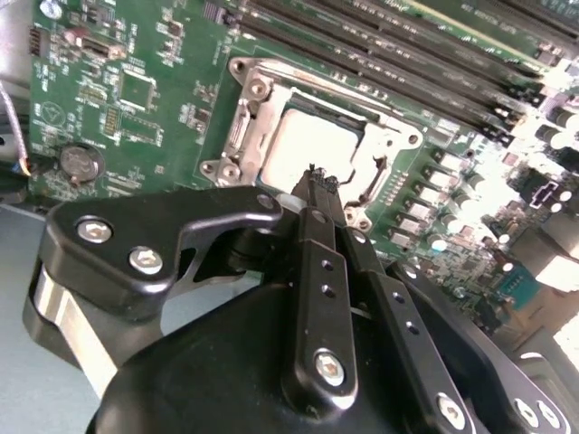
(1) distance from camera to the green motherboard located at (137, 80)?
Solution: 0.176 m
(2) From the camera, how far is the cpu cover located at (243, 127)?
Solution: 0.179 m
(3) Checking: how far is the cpu cover located at (243, 127) from point (537, 151)?
Solution: 0.153 m
(4) What's the depth to point (169, 111)?
Solution: 0.182 m
(5) Please determine whether point (104, 62) is closer to the camera than point (456, 210). Answer yes or no.
Solution: Yes
(6) How far back from the lens is point (317, 247)?
Solution: 0.101 m
